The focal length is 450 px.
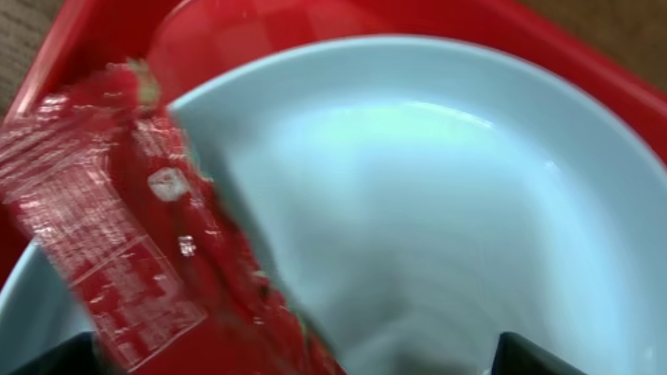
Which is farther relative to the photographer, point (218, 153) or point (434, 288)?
point (434, 288)

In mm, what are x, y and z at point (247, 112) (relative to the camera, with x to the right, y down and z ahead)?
(-20, -17, 99)

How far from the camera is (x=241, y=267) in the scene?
0.291 ft

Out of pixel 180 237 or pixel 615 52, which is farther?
pixel 615 52

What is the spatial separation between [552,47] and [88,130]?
0.112 meters

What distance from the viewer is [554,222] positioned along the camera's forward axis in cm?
12.6

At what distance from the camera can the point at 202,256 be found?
84mm

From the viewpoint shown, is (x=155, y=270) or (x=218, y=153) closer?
(x=155, y=270)

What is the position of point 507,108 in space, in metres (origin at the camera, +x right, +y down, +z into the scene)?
(0.044, -0.020, 0.118)

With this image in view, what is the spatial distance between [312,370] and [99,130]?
6.5cm

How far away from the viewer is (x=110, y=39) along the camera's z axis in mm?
94

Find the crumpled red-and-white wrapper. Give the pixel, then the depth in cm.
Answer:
(159, 267), 7.9 cm

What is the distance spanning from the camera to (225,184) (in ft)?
0.333

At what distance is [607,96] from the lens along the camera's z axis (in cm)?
12.7

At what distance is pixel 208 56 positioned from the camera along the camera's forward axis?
0.108m

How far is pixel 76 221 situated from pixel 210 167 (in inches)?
1.21

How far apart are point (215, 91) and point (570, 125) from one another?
90 millimetres

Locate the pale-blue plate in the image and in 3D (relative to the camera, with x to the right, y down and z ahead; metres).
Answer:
[452,199], at (0.031, 0.003, 0.120)

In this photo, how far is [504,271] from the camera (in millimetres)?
125
